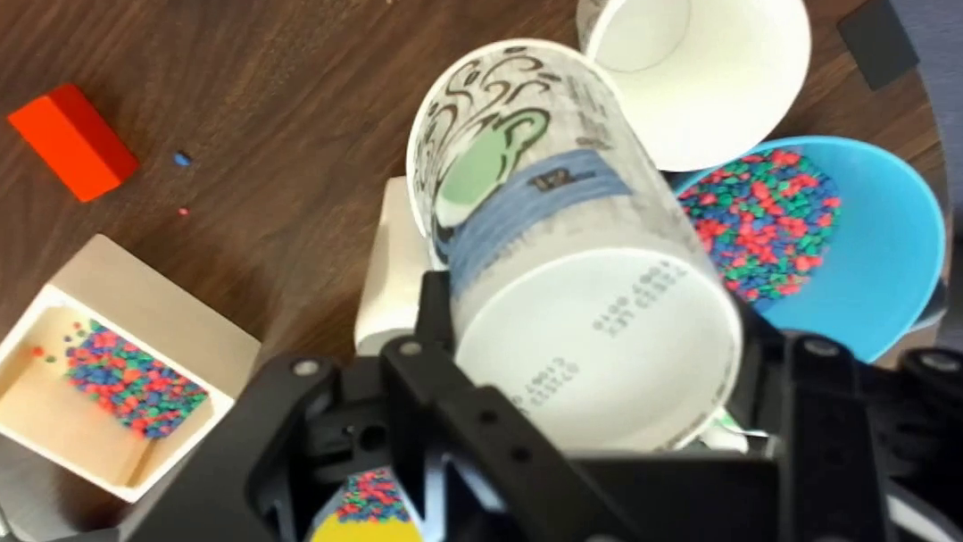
width (the red block): 3.9 cm
